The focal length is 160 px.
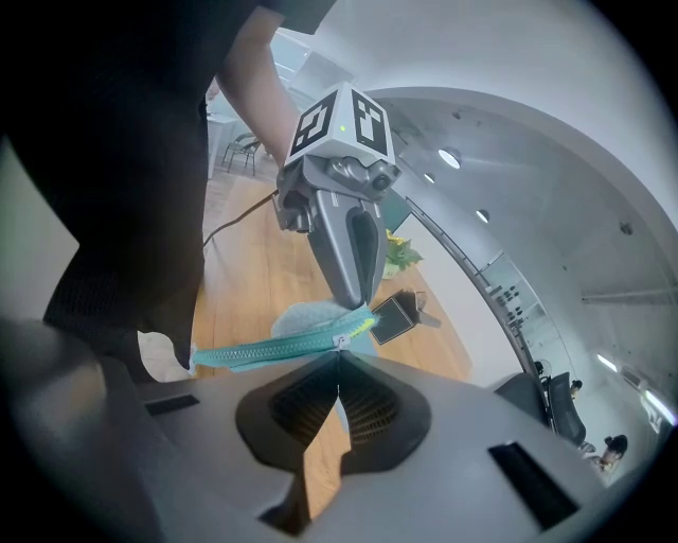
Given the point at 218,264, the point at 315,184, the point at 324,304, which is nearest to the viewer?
the point at 315,184

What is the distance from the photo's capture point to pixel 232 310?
0.873ft

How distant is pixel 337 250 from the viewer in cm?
12.4

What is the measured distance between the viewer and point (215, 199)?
1437 mm

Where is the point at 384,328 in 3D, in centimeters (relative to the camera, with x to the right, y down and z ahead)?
(10.7, 14.1, 37.8)

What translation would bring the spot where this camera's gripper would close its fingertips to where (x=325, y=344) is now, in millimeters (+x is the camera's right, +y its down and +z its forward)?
(-5, 4, 12)

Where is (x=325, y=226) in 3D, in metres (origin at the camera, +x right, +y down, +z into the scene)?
(-0.012, -0.035, 0.122)

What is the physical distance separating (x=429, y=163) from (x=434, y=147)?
539mm

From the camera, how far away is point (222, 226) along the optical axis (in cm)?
37.2

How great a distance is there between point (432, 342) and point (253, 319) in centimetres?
60.0

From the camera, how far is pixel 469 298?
67.5cm

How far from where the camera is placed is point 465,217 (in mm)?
4000

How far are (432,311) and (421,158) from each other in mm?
5121

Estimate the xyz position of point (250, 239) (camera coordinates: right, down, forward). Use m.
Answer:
(-0.245, -0.087, 0.399)

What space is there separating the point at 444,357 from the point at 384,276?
400 mm

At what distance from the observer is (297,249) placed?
1.546 ft

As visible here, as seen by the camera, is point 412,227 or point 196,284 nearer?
point 196,284

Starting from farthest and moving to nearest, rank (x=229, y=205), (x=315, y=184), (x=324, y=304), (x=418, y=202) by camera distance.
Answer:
(x=418, y=202), (x=229, y=205), (x=324, y=304), (x=315, y=184)

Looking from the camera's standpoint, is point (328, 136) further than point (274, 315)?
No

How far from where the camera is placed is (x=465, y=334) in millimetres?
661

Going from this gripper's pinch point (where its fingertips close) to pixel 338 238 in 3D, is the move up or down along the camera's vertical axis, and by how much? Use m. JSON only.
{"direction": "up", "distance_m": 0.079}

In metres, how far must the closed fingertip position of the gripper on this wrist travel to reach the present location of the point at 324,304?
0.05

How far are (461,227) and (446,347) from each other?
204.32 inches

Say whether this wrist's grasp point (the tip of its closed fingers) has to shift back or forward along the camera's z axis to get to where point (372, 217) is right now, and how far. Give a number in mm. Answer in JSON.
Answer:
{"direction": "forward", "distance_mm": 52}

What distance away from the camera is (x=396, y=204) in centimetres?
112.9

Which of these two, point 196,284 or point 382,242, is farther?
point 196,284

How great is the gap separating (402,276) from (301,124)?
72.7 cm
